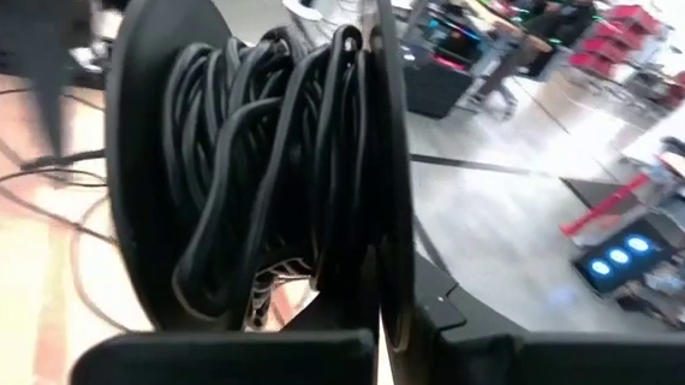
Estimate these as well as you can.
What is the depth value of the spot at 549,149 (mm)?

3749 mm

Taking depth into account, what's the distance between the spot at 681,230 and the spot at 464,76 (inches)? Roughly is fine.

64 in

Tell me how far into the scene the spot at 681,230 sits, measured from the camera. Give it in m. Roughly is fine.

2.25 m

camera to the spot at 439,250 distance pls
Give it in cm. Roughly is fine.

188 cm

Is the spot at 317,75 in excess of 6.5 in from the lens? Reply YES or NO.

NO

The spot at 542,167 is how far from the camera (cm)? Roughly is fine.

335 cm

